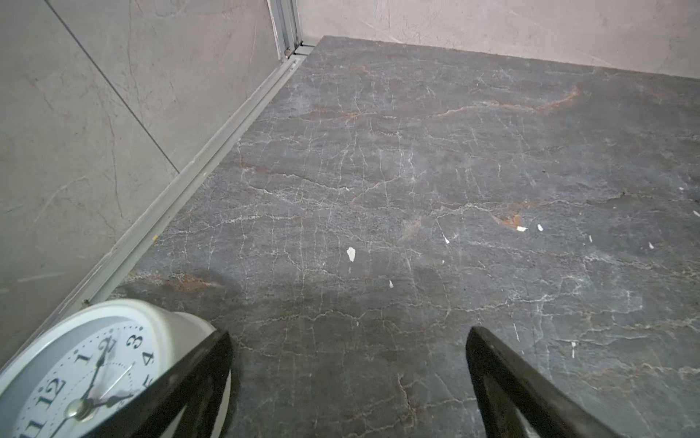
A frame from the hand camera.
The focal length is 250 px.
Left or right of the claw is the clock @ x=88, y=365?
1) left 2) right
1
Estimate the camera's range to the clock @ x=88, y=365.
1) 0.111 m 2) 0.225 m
1
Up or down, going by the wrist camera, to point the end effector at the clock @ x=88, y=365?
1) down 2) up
1
